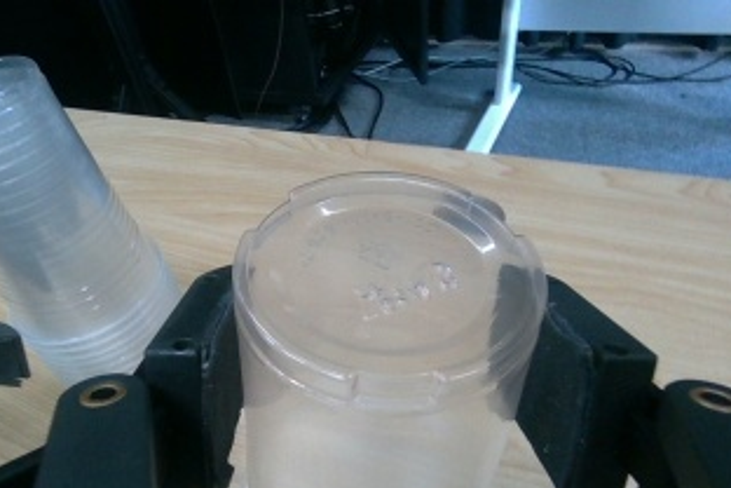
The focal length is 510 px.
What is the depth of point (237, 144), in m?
0.494
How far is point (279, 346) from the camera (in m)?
0.076
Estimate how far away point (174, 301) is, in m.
0.240
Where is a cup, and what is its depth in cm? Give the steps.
Position in the image: (390, 287)
Edges: (242, 368), (525, 368)
Size in the image = 525 − 242 = 283 px
True size ≈ 4.6 cm
Distance from the camera = focal length × true size ÷ size in the image = 510 × 4.6 ÷ 283 = 8.3 cm
